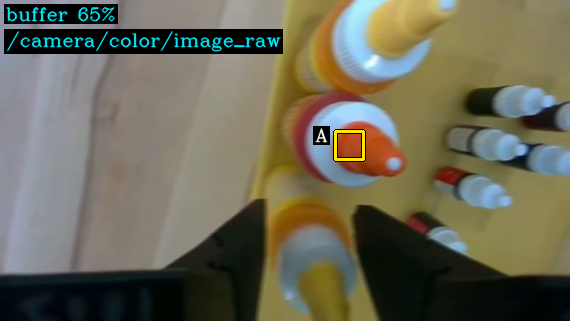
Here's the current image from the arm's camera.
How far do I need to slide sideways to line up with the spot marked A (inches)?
Probably 0.3 in to the right.
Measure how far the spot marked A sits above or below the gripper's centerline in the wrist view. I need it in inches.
You need 1.3 in up.
